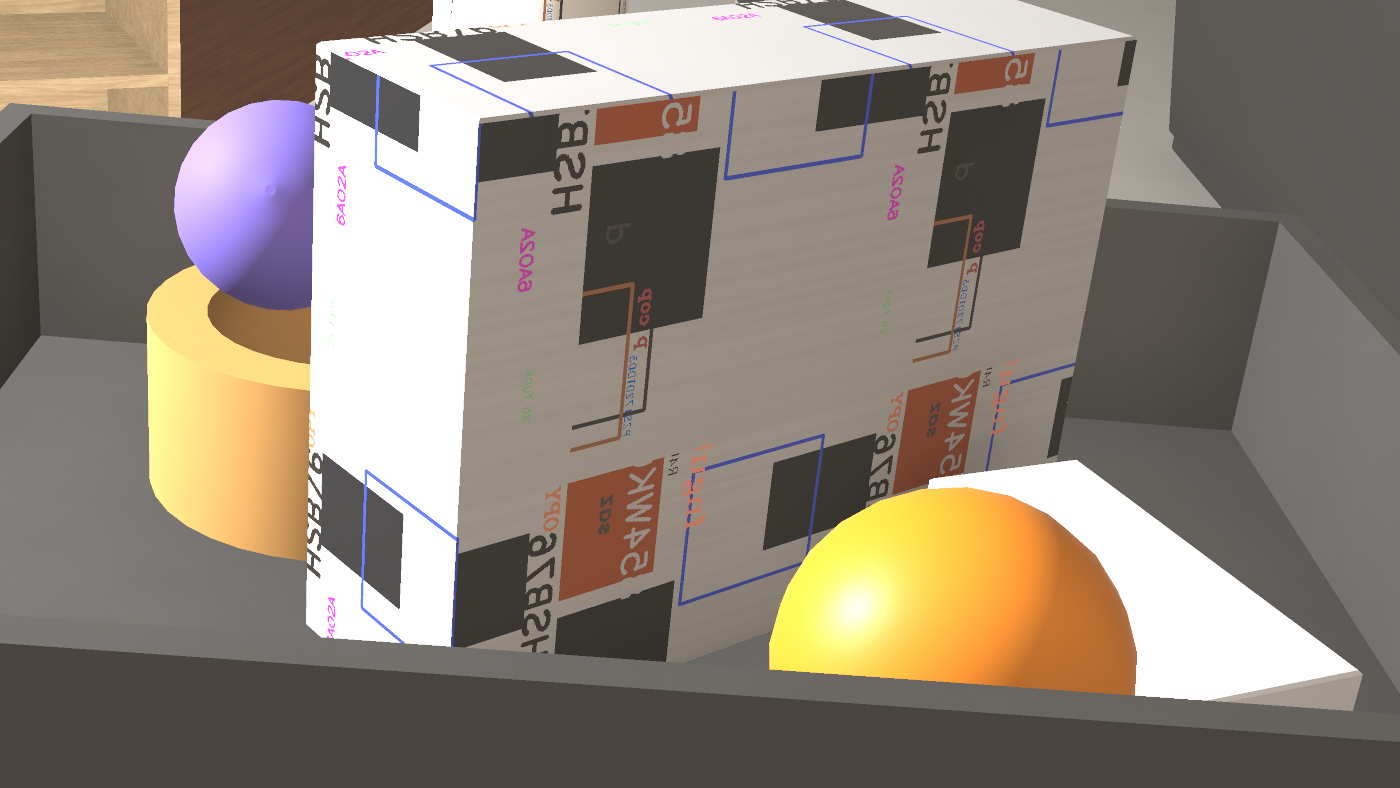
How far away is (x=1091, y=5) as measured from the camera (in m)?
1.25

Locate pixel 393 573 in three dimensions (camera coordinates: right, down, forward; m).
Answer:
(-0.068, 0.040, 0.431)

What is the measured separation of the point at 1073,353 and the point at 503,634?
0.19 meters

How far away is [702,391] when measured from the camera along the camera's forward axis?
439 millimetres

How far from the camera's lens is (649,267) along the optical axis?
1.358ft

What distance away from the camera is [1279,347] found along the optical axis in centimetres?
59.6

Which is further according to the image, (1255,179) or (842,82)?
(1255,179)

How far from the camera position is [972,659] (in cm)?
37.2

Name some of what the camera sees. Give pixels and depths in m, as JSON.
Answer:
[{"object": "box", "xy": [681, 303], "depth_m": 0.424}]

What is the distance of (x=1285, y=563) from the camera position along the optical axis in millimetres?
551

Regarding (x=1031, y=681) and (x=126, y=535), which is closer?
(x=1031, y=681)

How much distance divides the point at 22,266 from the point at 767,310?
0.861ft

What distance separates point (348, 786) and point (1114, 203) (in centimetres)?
35.5

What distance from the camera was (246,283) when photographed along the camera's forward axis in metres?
0.51

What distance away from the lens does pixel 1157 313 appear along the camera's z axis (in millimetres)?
617

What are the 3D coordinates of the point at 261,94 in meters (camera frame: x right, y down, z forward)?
(-0.741, -0.506, 3.288)

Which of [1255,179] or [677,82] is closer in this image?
[677,82]

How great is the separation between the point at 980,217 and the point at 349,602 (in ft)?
0.59
